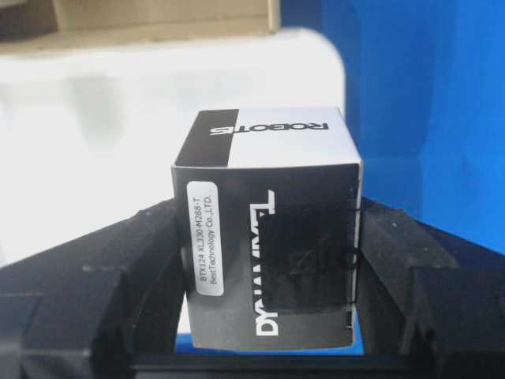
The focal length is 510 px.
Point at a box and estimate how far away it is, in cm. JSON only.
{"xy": [267, 179], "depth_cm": 12.7}
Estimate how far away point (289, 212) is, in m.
0.131
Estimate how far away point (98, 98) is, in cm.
36.1
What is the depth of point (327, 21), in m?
0.337
